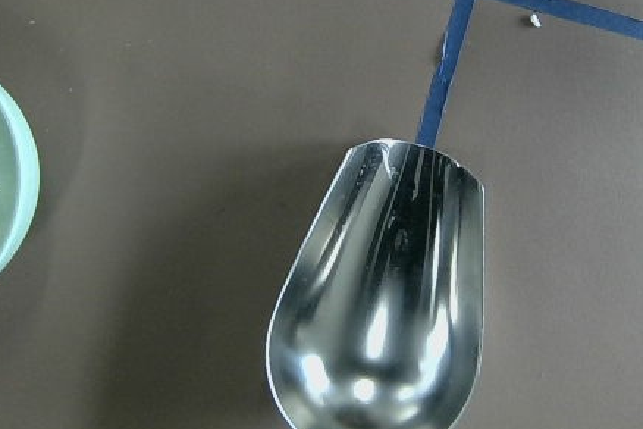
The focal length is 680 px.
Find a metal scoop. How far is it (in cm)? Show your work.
Pixel: (373, 345)
Edges: (275, 307), (482, 307)
Span in the image = 482 − 275 = 207 px
True span ≈ 9.8 cm
Depth = focal length × true span ÷ span in the image = 680 × 9.8 ÷ 207 = 32.2 cm
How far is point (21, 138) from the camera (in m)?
0.33
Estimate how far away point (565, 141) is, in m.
0.35
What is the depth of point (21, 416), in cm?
34.6
